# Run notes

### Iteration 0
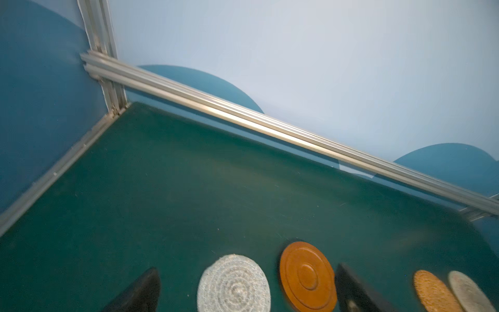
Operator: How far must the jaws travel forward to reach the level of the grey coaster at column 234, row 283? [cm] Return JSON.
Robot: {"answer_cm": 10.1}

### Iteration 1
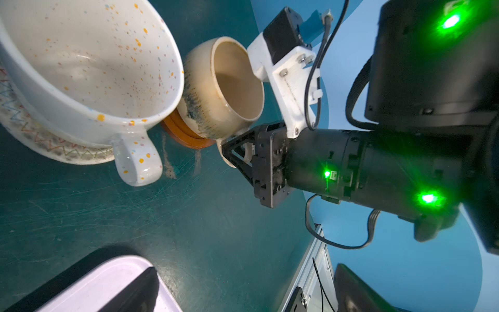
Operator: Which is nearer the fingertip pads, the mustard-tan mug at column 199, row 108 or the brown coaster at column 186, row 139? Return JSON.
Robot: {"answer": "mustard-tan mug"}
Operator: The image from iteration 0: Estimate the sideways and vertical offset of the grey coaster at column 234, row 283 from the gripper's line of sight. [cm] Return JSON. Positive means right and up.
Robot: {"right_cm": -1.5, "up_cm": -16.5}
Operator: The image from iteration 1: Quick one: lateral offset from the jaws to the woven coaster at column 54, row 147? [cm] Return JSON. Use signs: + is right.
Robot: {"right_cm": -15.6}

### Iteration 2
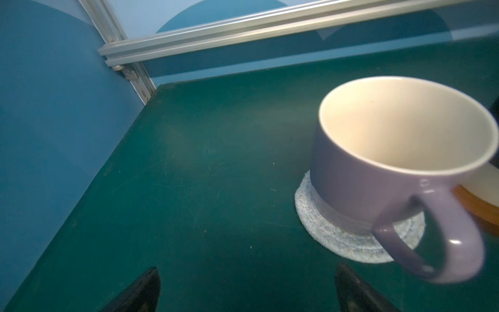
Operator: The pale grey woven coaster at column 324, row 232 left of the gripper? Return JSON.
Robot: {"answer": false}
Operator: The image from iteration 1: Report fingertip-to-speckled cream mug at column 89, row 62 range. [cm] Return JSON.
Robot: {"answer_cm": 22.0}
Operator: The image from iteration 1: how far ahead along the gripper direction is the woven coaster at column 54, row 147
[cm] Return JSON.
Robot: {"answer_cm": 7.8}
